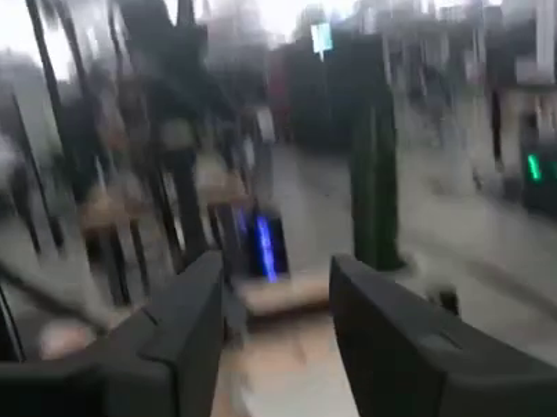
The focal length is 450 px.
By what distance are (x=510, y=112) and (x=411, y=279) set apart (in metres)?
3.97

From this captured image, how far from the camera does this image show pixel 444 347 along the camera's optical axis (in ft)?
0.21

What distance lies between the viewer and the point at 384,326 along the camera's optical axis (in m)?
0.08

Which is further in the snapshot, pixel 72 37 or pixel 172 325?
pixel 72 37

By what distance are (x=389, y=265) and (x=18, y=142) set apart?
9.995ft

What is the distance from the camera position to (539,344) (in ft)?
6.97

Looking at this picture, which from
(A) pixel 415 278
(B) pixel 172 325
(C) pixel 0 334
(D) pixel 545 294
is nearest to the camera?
(B) pixel 172 325

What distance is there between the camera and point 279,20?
11.360ft

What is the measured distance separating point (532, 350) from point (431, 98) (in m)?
2.83

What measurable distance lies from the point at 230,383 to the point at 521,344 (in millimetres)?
1910

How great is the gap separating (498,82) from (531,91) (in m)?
0.30

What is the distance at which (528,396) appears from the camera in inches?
1.87

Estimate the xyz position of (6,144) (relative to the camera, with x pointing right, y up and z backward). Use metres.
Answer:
(-1.888, 0.444, -2.902)

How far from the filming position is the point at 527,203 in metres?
3.81

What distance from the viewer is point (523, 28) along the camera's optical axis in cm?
389.8

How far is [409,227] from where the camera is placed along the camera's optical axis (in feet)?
12.82

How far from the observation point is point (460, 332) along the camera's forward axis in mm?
69

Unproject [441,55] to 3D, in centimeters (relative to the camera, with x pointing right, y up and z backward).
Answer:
(147.5, 139.9, -416.6)

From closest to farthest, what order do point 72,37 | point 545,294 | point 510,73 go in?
1. point 545,294
2. point 72,37
3. point 510,73

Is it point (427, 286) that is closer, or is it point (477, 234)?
point (427, 286)

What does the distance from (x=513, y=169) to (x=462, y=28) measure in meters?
1.34

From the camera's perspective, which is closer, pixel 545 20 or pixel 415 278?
pixel 415 278

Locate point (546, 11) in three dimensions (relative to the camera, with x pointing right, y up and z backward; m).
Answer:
(2.177, 1.612, -3.772)
